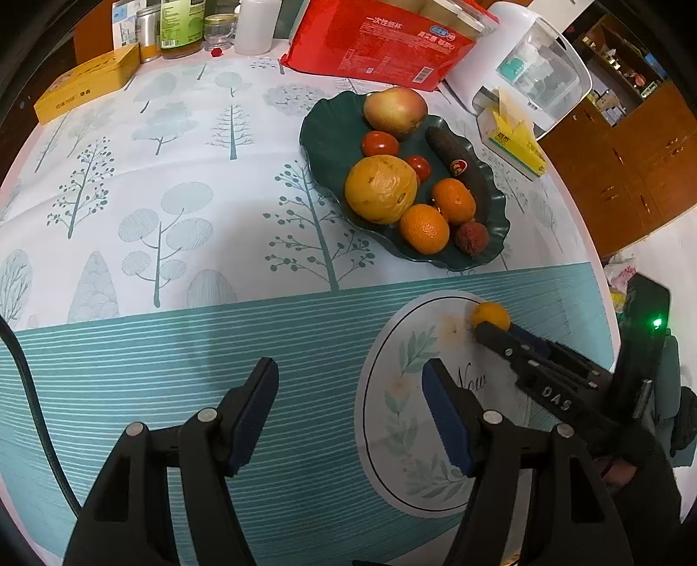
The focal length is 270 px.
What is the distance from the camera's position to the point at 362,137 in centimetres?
25.3

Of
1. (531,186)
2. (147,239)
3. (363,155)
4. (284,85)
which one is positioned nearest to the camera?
(147,239)

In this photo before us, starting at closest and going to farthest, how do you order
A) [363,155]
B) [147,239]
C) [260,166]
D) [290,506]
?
[290,506] → [147,239] → [260,166] → [363,155]

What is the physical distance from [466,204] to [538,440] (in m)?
0.209

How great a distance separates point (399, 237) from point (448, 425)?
0.149 meters

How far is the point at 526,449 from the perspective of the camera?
6.1 cm

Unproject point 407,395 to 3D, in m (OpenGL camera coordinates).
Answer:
(0.046, -0.075, -0.187)

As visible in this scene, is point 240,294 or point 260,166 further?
point 260,166

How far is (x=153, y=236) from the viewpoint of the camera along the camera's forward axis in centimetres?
16.0

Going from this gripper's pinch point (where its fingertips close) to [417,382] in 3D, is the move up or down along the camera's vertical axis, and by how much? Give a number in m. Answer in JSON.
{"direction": "down", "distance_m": 0.032}

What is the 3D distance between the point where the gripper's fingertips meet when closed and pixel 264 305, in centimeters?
7.6

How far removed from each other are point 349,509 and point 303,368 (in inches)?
4.36

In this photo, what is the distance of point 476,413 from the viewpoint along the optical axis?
0.251 ft

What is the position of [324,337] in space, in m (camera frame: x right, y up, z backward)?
(-0.015, -0.029, -0.181)

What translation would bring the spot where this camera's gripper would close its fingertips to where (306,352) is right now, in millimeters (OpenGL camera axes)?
(-26, -3, -44)

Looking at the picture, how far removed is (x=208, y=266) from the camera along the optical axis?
0.556 ft

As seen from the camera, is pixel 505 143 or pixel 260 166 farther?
pixel 505 143

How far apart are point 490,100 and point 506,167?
15.0 cm

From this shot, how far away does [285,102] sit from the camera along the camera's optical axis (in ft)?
0.812

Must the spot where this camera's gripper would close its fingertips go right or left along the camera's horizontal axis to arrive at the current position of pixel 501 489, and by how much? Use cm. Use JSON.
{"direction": "right", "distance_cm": 3.8}

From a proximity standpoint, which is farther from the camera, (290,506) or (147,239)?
(147,239)

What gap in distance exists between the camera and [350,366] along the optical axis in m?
0.181

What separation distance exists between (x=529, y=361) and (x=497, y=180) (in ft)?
1.024

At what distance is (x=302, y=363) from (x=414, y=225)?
0.125m

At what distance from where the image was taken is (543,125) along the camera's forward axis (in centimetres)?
37.7

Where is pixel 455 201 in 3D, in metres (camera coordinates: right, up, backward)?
(0.098, 0.084, -0.217)

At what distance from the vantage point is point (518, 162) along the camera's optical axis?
0.367m
